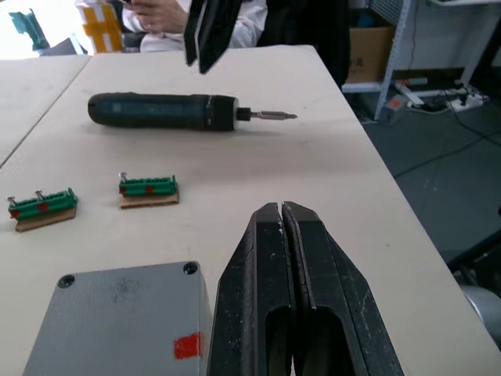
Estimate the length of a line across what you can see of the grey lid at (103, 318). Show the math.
Physical size: about 7.3 cm
Edges: (44, 318), (203, 318)
Size in pixels = 203 - 44 = 159 px
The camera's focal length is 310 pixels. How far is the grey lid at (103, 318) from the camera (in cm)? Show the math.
Distance from the camera = focal length * physical size / size in pixels = 310 * 7.3 / 159 = 14.2 cm
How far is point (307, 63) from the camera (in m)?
0.52
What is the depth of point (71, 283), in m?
0.15
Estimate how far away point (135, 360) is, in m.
0.12
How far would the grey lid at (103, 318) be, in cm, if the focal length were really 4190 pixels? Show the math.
Distance from the camera = focal length * physical size / size in pixels = 4190 * 7.3 / 159 = 192.4 cm
